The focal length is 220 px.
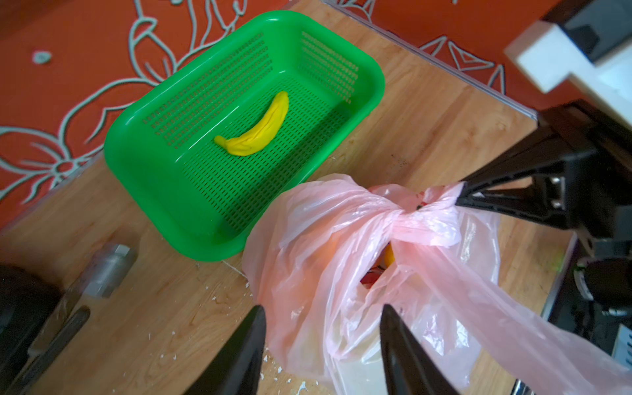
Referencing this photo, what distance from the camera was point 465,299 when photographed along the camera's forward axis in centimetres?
14.0

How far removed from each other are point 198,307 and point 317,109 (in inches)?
14.71

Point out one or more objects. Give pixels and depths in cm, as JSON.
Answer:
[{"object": "bunched pink knot", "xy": [409, 215], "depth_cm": 17.0}]

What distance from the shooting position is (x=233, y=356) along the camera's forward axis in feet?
0.219

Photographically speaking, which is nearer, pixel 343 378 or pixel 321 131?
pixel 343 378

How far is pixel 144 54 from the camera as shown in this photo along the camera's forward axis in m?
0.386

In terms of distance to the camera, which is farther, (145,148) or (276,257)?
(145,148)

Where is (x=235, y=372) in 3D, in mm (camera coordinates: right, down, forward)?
(-25, 50, 65)

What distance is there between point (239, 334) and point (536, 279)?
446 mm

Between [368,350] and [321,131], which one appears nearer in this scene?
[368,350]

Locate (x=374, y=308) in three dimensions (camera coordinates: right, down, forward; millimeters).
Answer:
(42, 83, 168)

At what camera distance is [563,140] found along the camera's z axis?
164 millimetres

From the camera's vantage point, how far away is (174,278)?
33.2cm

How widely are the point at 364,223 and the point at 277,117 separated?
0.291m

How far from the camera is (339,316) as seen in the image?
0.157 m

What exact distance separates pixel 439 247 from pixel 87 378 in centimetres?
45.2

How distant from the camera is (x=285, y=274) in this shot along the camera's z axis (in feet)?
0.580

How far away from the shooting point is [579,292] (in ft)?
1.061
